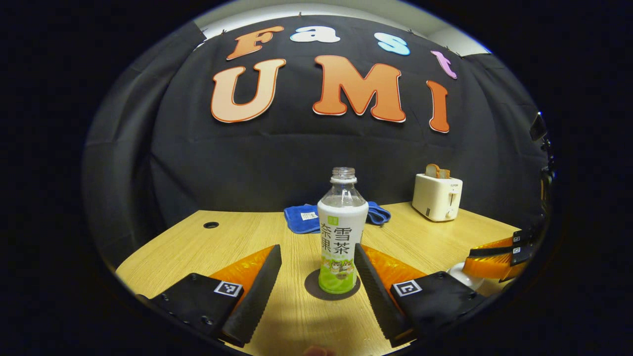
In camera coordinates, the dark round coaster located at x=316, y=291 has a depth of 185 millimetres.
Looking through the camera, the spot at pixel x=284, y=233 is about 403 millimetres away.
The depth of the spot at pixel x=204, y=82 is 433 millimetres.
From the camera's viewpoint, the closer of the spot at pixel x=216, y=283 and the spot at pixel x=184, y=211 is the spot at pixel x=216, y=283.
The spot at pixel x=288, y=241 has a depth from the camera of 360 millimetres.
The estimated depth of the spot at pixel x=333, y=158 from the camera is 526 millimetres.
From the viewpoint of this photo, the spot at pixel x=257, y=294 is 71 millimetres away.
